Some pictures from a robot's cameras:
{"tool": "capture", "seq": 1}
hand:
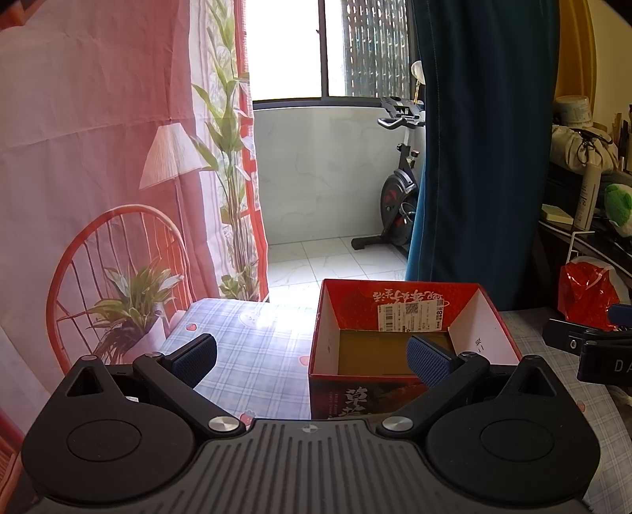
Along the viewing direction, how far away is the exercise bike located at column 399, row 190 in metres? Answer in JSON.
{"estimate_m": 1.74}
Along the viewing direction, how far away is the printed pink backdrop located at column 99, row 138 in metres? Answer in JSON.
{"estimate_m": 0.35}
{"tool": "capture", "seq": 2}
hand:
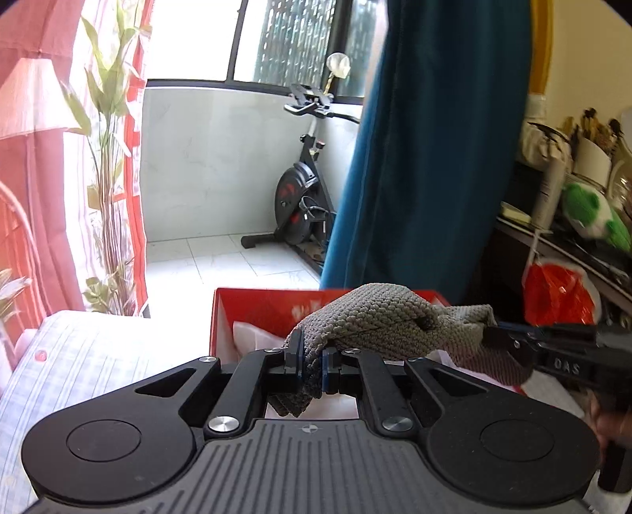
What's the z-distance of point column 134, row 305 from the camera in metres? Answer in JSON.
{"estimate_m": 0.79}
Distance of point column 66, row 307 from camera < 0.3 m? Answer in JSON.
{"estimate": false}
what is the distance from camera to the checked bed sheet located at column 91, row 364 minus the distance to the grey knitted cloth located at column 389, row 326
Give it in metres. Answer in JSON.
{"estimate_m": 0.17}
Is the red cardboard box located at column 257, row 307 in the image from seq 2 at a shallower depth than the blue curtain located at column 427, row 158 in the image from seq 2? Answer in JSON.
{"estimate": true}
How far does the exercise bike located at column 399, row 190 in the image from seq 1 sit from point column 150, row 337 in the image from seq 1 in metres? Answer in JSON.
{"estimate_m": 1.62}
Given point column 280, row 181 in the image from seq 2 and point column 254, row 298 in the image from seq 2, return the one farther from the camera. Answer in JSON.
{"estimate": "point column 280, row 181 in the image from seq 2"}
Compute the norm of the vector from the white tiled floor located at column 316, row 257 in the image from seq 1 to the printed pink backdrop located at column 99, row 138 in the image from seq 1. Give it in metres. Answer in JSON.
{"estimate_m": 1.73}
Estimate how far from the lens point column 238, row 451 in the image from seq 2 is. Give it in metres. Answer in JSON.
{"estimate_m": 0.05}
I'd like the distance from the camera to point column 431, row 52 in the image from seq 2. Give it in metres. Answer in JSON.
{"estimate_m": 0.33}
